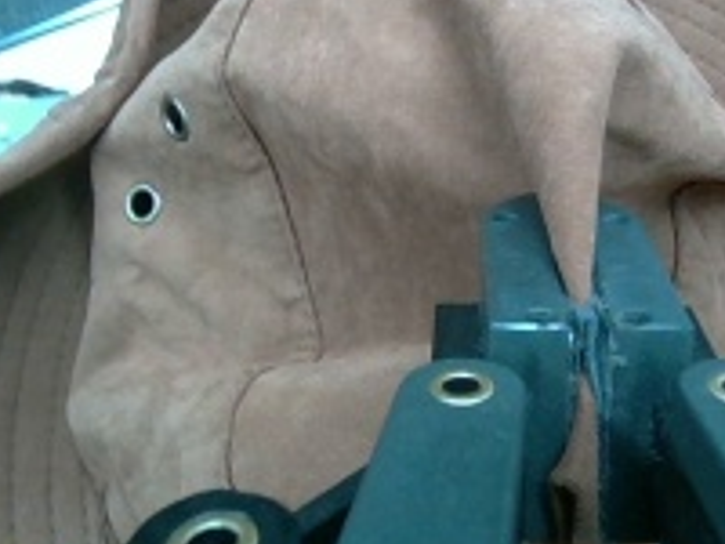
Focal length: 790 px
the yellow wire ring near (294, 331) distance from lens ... no yellow wire ring visible
pixel (331, 302) z distance from camera ... 168 millimetres
the hat near (338, 103) range from camera ... 146 millimetres
